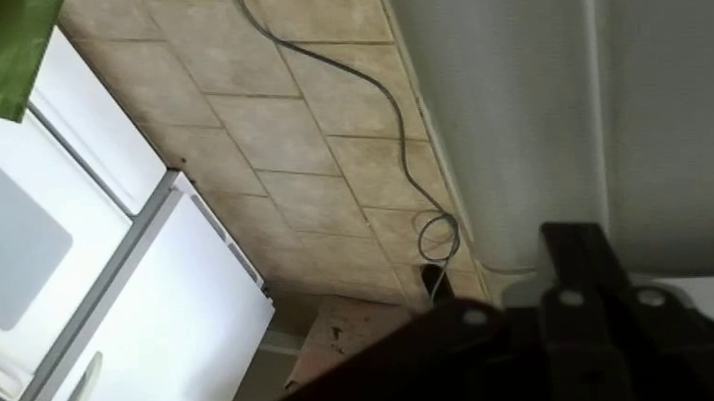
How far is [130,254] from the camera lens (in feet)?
7.108

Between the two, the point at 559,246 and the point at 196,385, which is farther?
the point at 196,385

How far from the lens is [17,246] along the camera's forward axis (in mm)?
1852

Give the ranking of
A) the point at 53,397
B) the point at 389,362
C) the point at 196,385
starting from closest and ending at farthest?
the point at 389,362
the point at 53,397
the point at 196,385

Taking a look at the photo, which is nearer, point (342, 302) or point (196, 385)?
point (196, 385)

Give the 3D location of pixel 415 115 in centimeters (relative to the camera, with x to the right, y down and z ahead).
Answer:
(14.8, -21.3, 170.9)

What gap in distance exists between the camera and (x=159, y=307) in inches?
88.93

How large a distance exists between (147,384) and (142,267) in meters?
0.372

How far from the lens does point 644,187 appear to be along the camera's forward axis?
7.59 inches

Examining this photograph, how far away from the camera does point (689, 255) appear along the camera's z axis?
0.694 feet

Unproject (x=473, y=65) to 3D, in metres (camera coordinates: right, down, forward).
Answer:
(0.030, -0.035, 0.174)

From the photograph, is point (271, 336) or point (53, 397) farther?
point (271, 336)

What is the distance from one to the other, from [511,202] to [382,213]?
1.906 m

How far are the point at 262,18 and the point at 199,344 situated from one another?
1264 mm

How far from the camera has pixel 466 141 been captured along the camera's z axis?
0.200 m

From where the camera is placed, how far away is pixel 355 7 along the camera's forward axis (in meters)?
1.502

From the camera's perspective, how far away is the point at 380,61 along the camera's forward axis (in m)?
1.603

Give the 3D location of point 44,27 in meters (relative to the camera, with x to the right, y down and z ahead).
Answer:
(-0.646, -0.363, 1.541)

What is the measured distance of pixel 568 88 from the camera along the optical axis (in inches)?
6.73

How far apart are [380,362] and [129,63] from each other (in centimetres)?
200.8

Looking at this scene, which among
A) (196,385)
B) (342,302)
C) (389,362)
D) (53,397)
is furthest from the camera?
(342,302)

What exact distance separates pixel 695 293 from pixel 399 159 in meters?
1.696

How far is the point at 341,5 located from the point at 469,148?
137.3cm
